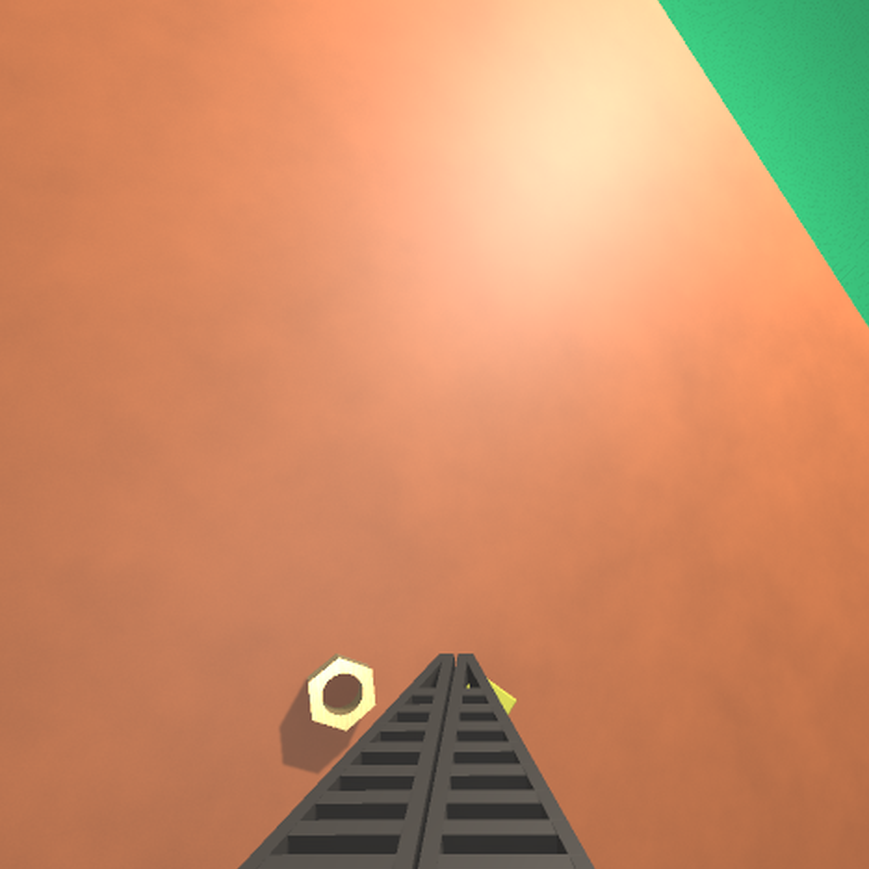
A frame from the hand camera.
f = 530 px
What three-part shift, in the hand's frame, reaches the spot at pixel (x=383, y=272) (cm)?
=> Left 4.8 centimeters, up 13.2 centimeters, forward 14.3 centimeters.
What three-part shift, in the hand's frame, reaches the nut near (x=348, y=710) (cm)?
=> Left 5.2 centimeters, down 5.5 centimeters, forward 5.0 centimeters.
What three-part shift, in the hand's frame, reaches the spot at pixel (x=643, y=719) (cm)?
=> Right 9.0 centimeters, down 10.1 centimeters, forward 10.4 centimeters.
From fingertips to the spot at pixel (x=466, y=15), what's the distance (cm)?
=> 36.5 centimeters.
